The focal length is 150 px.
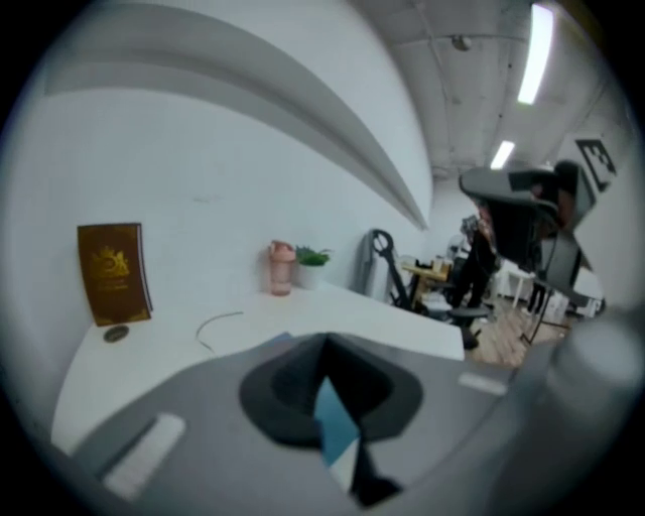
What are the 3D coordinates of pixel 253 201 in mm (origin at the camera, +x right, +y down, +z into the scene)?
(-214, -174, 424)

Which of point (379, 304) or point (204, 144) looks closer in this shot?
point (204, 144)

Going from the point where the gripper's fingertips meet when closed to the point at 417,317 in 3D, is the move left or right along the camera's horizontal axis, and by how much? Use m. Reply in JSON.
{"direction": "right", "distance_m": 0.291}

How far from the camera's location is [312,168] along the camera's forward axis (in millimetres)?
566

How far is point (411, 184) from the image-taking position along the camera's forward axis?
127.3cm

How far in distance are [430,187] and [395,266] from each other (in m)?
3.458

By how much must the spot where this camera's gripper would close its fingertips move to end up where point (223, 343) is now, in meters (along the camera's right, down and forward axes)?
(-0.205, 0.114, 0.134)

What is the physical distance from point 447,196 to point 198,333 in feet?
17.219

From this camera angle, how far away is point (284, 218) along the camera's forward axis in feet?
1.713

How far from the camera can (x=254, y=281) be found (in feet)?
1.562

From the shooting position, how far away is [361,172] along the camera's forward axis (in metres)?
0.838

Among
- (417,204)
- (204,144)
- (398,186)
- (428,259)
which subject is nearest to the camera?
(204,144)

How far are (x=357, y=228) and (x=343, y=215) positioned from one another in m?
0.172

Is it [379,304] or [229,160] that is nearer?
[229,160]

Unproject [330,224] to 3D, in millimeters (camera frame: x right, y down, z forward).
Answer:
(30, -161, 711)

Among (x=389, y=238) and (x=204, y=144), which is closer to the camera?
(x=204, y=144)

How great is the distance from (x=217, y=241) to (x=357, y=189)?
0.766 metres

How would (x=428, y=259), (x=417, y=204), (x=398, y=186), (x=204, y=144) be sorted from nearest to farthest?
(x=204, y=144)
(x=398, y=186)
(x=417, y=204)
(x=428, y=259)

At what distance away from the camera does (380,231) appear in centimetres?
88.2

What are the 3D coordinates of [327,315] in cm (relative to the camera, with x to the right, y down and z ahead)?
(0.9, 16.1, 40.6)

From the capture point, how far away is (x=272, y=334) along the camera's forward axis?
303mm

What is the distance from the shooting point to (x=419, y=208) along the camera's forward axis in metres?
1.789

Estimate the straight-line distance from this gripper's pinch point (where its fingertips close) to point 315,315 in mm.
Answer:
310

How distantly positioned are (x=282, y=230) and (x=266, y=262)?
0.127 m

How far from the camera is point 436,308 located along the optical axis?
2.922ft

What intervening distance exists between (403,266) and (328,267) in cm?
104.1

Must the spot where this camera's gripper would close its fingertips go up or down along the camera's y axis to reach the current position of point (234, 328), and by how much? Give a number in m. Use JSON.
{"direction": "down", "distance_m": 0.104}
